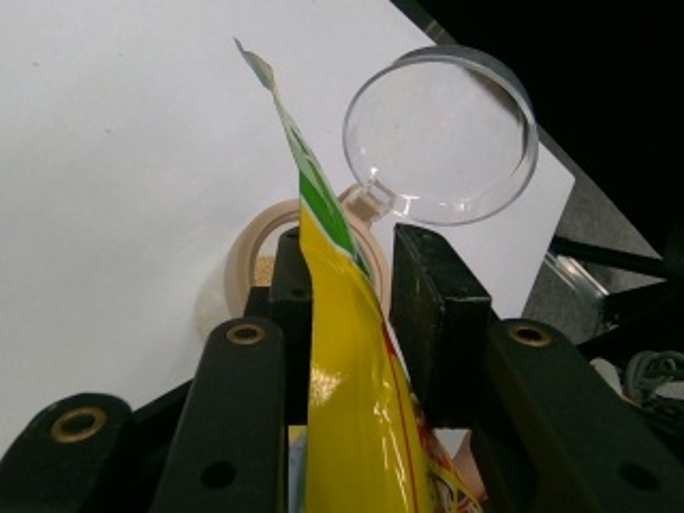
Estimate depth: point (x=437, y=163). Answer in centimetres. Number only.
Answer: 20.5
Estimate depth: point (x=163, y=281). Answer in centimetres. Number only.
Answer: 26.8
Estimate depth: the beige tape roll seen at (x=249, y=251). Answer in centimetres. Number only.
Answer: 20.1
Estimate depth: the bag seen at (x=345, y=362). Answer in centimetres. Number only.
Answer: 8.4
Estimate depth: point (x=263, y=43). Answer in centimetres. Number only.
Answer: 35.4
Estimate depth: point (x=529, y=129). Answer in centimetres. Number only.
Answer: 17.7
